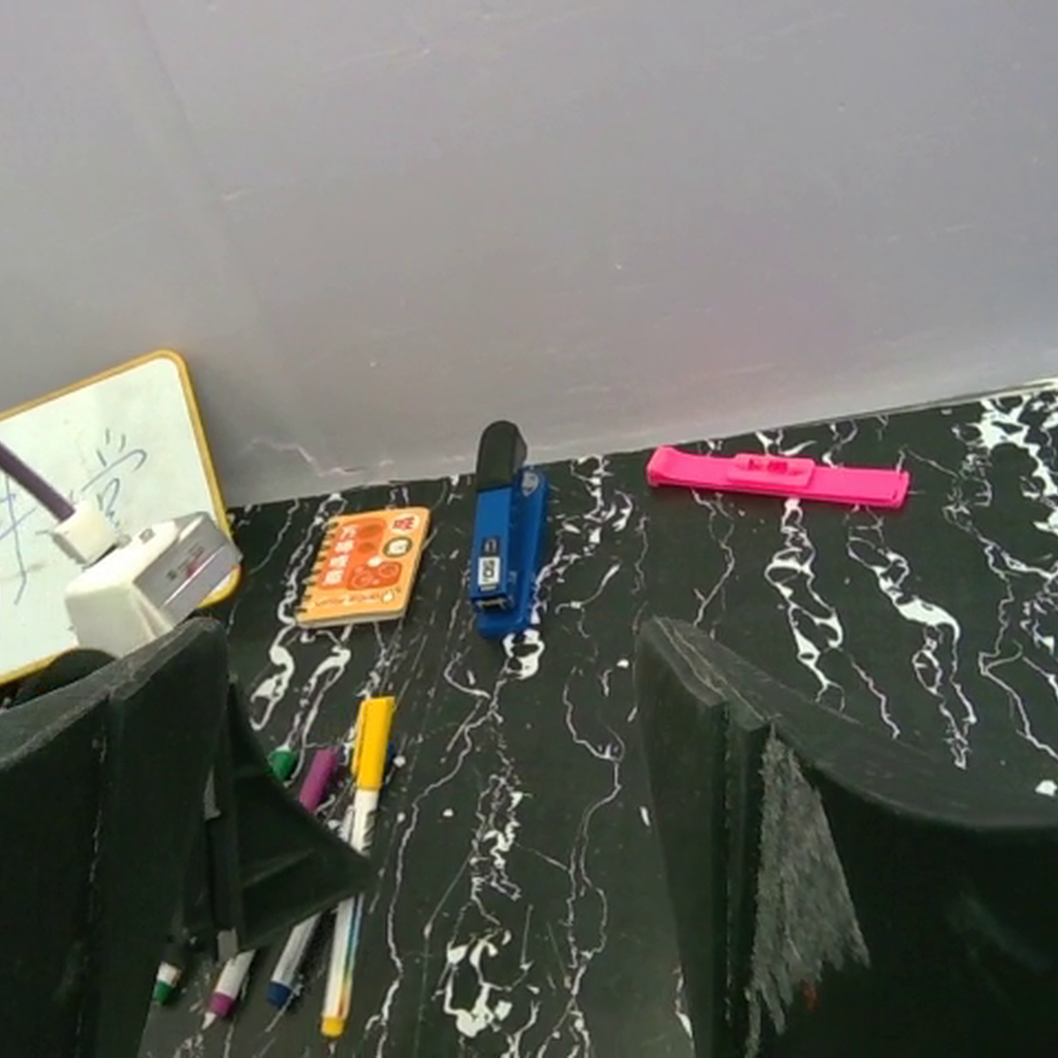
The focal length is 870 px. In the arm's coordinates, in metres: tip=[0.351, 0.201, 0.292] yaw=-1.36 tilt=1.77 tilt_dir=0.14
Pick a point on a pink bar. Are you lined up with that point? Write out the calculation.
Pink bar: pixel (779, 474)
Where the gripper would land if it went straight down: below the picture
Offset right in the picture ≈ 0.126 m
Offset up in the picture ≈ 0.336 m
Picture right, in the arm's axes = (cos(yaw), sin(yaw)) = (cos(-1.36), sin(-1.36)) = (0.209, -0.978)
Picture up, in the arm's axes = (-sin(yaw), cos(yaw)) = (0.978, 0.209)
Move = offset right * picture right + offset up * picture up = 0.126 * (0.209, -0.978) + 0.336 * (0.978, 0.209) = (0.355, -0.053) m
Goal = tip + move = (0.351, 0.201) + (0.355, -0.053) = (0.706, 0.148) m
Length of the move = sqrt(0.355^2 + (-0.053)^2) = 0.359 m
Lined up (within 0.02 m)? 0.359 >= 0.02, so no
